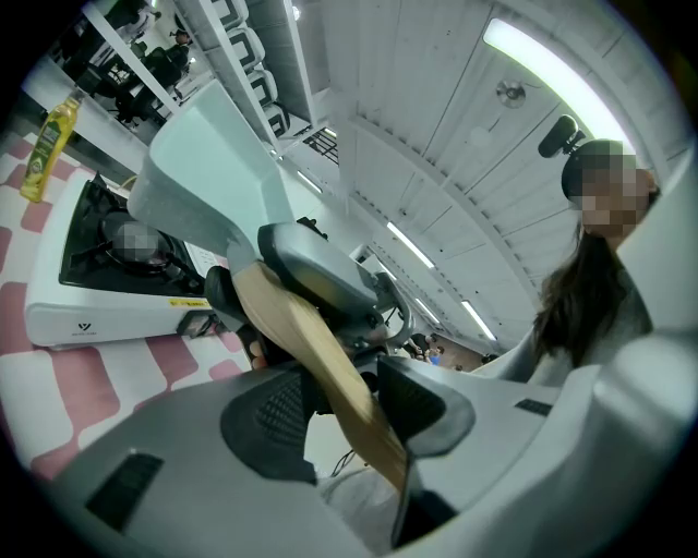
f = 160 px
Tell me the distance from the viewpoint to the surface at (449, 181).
Approx. 177 centimetres.
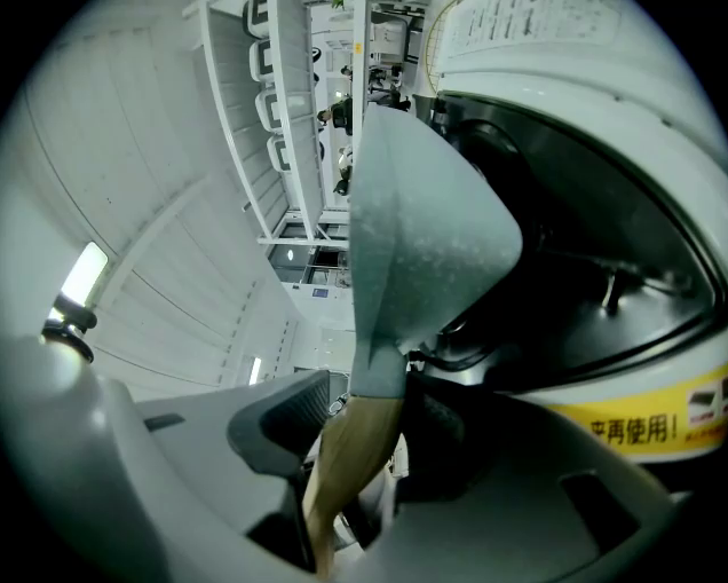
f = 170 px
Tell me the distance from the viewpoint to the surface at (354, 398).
Approx. 7 centimetres.
